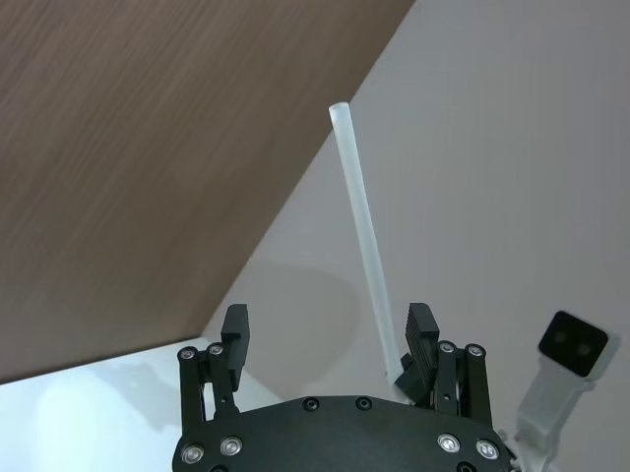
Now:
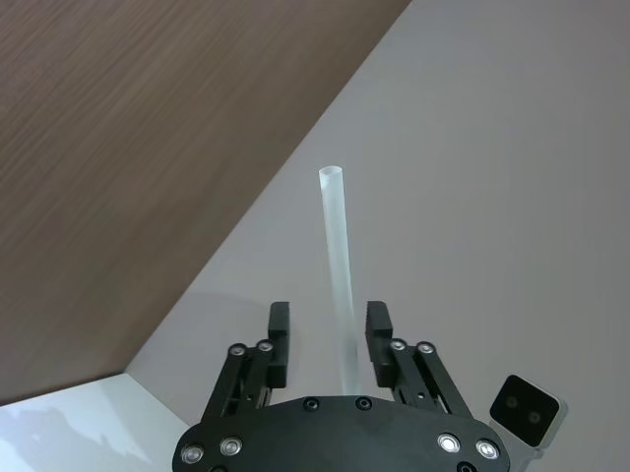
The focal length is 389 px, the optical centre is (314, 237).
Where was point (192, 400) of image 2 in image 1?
[262, 360]
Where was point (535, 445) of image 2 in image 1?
[585, 375]
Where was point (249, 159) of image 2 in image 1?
[295, 130]
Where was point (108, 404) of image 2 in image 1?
hidden
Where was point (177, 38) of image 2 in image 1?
[215, 19]
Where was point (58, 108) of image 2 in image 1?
[121, 96]
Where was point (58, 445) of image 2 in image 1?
[152, 393]
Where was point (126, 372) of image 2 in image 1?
[202, 336]
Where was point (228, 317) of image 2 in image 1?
[289, 282]
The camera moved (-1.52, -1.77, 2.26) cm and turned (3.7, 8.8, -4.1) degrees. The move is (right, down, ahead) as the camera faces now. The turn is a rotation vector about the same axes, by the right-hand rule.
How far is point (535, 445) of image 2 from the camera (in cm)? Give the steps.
Same point in image 1: (585, 375)
Lens distortion: small
Without the rotation = (585, 375) rotated by (-3.7, -8.8, 4.1) degrees = (499, 407)
Parallax in y = 407 - 445 = -38 px
Pixels from centre = 407 - 237 = 170 px
Depth = (focal length × move down - pixels from centre × move ahead) / parallax = (389 × (-1.77) - 170 × 2.26) / (-38) = (-688.53 - 384.2) / (-38) = -1072.73 / (-38) = 28.2 cm
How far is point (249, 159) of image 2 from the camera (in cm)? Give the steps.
Same point in image 1: (295, 130)
Lens distortion: small
Without the rotation = (295, 130) rotated by (-3.7, -8.8, 4.1) degrees = (242, 152)
Parallax in x = 242 - 249 = -7 px, too small to triangulate
Depth ≈ 61.4 cm
